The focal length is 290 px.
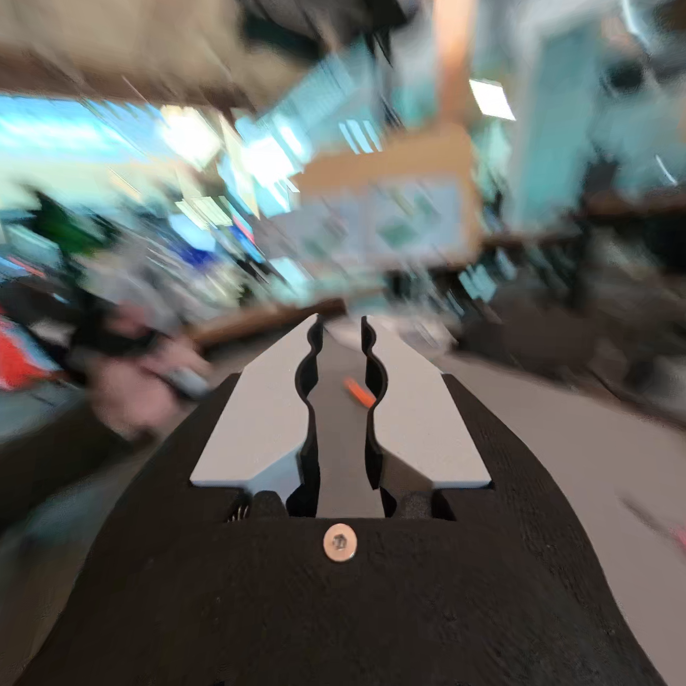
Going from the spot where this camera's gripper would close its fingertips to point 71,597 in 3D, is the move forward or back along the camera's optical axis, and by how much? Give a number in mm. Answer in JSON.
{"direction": "back", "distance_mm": 106}

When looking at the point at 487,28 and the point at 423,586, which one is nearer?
the point at 423,586

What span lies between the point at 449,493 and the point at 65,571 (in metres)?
0.35

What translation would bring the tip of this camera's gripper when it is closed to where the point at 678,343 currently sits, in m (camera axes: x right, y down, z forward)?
(0.420, 0.014, 0.207)

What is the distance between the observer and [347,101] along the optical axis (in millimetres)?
4747

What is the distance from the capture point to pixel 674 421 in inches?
12.30

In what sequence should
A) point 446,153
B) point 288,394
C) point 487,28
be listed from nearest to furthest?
point 288,394, point 446,153, point 487,28

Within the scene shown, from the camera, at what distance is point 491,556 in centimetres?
4.8

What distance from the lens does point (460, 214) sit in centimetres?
52.7

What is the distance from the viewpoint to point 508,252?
62.41 inches

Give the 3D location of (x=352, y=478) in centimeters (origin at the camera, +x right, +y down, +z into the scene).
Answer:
(1.0, 13.8, 29.2)

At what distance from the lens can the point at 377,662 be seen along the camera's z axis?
0.125 feet

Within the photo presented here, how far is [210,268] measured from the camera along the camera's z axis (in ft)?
3.45

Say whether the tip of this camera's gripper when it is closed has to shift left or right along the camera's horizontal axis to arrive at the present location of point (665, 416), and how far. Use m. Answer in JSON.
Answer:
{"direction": "right", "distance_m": 0.358}

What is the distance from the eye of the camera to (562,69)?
9.260 ft

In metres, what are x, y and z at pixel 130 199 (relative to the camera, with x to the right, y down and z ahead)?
(-3.570, -2.405, 4.838)

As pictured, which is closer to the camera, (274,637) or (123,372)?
(274,637)

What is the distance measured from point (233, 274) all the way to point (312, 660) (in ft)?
2.65

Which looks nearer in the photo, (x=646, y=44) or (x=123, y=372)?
(x=123, y=372)

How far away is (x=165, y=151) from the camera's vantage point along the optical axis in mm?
4982

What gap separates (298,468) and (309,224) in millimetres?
541

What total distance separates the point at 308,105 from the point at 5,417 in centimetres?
608.3

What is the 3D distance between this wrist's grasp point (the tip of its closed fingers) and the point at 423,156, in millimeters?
504

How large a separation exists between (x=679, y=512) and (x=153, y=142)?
22.198ft

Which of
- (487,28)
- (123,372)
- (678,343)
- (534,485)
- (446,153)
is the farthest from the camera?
(487,28)

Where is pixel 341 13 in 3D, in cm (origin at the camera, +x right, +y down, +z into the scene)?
(-0.3, -70.5, 61.5)

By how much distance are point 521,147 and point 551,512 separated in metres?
4.30
